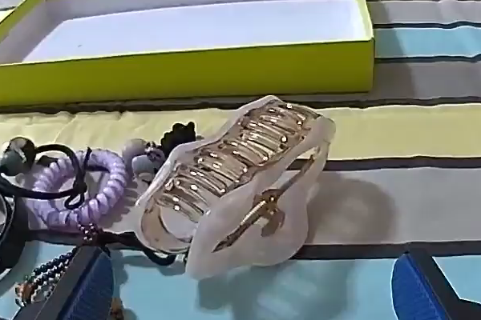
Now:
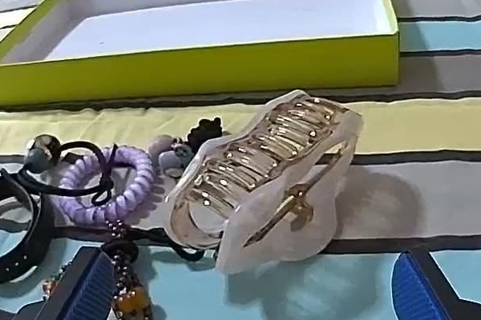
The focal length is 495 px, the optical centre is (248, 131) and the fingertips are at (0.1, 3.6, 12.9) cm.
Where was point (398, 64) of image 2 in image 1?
[373, 70]
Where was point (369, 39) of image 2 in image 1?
[346, 45]
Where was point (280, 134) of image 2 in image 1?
[252, 140]
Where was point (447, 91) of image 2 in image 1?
[422, 98]
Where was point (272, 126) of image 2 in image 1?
[244, 131]
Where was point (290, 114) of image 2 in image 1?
[262, 119]
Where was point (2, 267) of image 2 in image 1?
out of view
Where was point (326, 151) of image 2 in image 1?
[298, 157]
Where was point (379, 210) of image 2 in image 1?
[350, 216]
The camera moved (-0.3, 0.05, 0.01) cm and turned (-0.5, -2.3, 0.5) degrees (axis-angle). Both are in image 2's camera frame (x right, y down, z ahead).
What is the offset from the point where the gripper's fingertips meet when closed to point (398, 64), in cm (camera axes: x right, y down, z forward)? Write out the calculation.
Match in image 1: (373, 70)
Lens distortion: small
With the camera's turn undone = (373, 70) rotated by (0.5, 2.3, -0.5) degrees = (394, 64)
Disparity in x = 394 − 398 = -4 px, too small to triangulate
Depth ≈ 26.7 cm
Right of the camera ≈ 8.4 cm
Down from the camera ≈ -3.8 cm
From the fingertips = (right, down, depth) − fingertips = (8.4, -3.8, 26.7) − (0.1, 3.6, 12.9) = (8.3, -7.4, 13.8) cm
Between the fingers? no
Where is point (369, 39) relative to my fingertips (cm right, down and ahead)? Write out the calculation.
Match in image 1: (346, 45)
Lens distortion: small
With the camera's turn undone = (346, 45) rotated by (0.5, 2.3, -0.5) degrees = (366, 39)
Disparity in x = 366 − 369 = -3 px, too small to triangulate
Depth ≈ 25.9 cm
Right of the camera ≈ 6.5 cm
Down from the camera ≈ -5.0 cm
From the fingertips = (right, down, depth) − fingertips = (6.5, -5.0, 25.9) − (0.1, 3.6, 12.9) = (6.4, -8.6, 13.0) cm
Between the fingers? no
